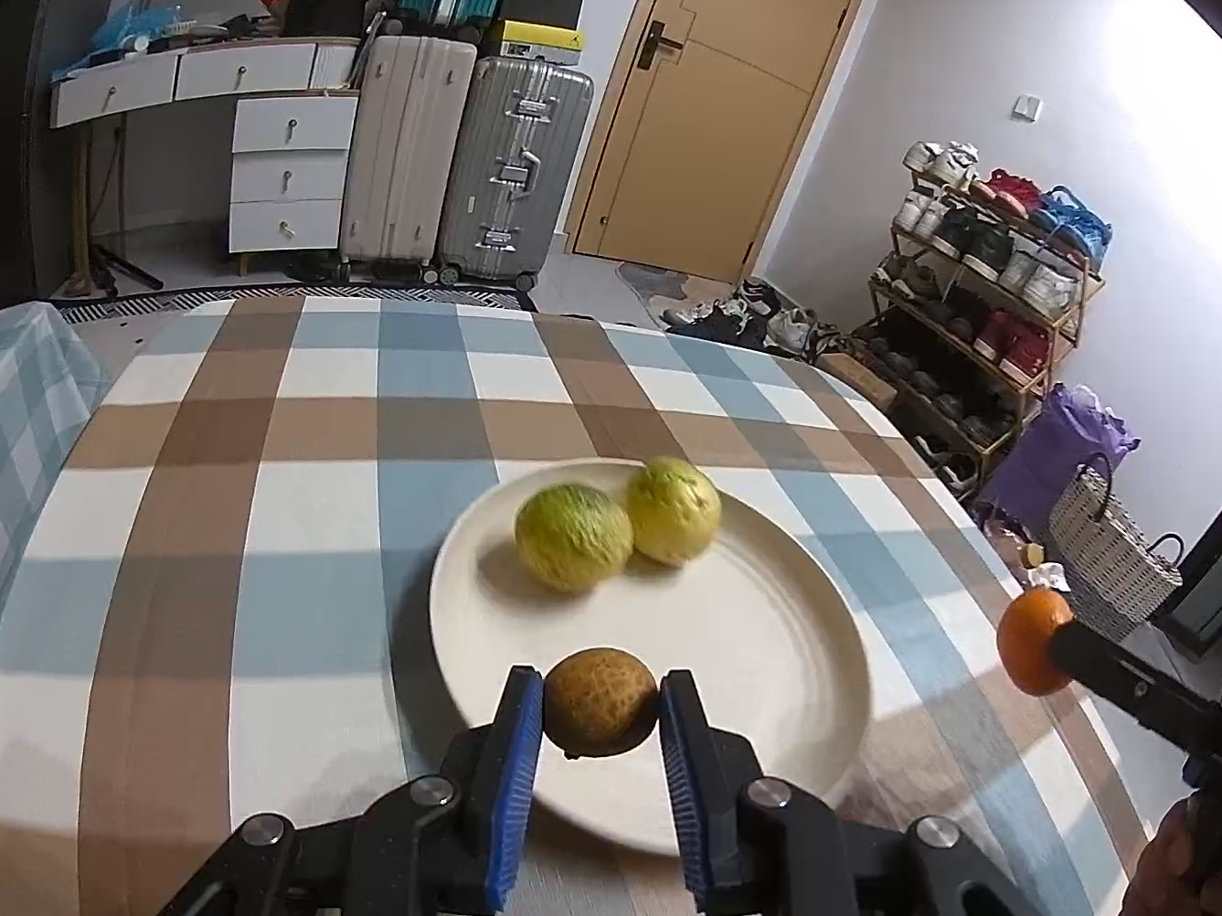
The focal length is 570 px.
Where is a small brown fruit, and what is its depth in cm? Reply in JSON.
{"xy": [602, 690], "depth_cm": 12.4}
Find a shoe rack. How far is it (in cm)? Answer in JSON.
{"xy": [1064, 331], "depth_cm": 109.8}
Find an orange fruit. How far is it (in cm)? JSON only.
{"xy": [1028, 623], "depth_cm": 16.3}
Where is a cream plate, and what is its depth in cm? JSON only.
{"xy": [754, 615], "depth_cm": 27.6}
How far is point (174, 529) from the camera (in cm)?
21.1
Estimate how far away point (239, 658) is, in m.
0.184
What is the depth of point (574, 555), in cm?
22.1
